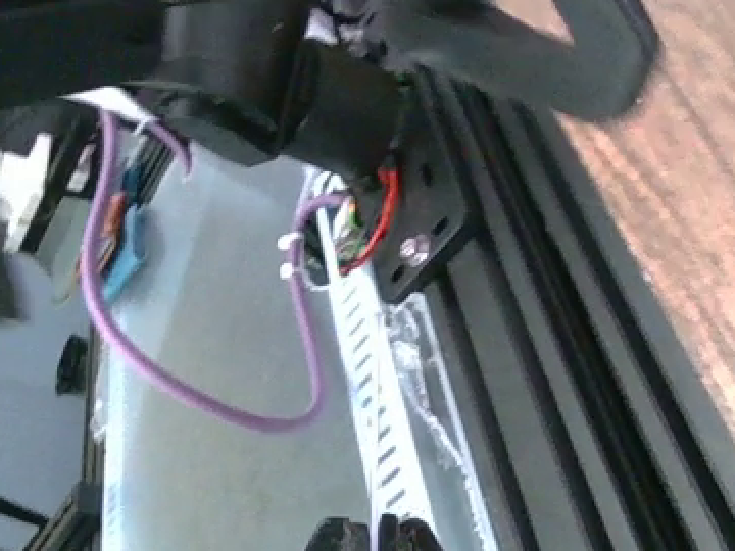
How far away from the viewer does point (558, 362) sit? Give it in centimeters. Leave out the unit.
29.8

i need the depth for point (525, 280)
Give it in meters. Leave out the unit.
0.325

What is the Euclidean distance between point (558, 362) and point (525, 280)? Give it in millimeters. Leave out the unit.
41

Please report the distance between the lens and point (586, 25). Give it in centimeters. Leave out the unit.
12.3

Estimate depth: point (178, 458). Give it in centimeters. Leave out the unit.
59.1

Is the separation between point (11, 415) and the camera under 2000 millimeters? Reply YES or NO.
NO

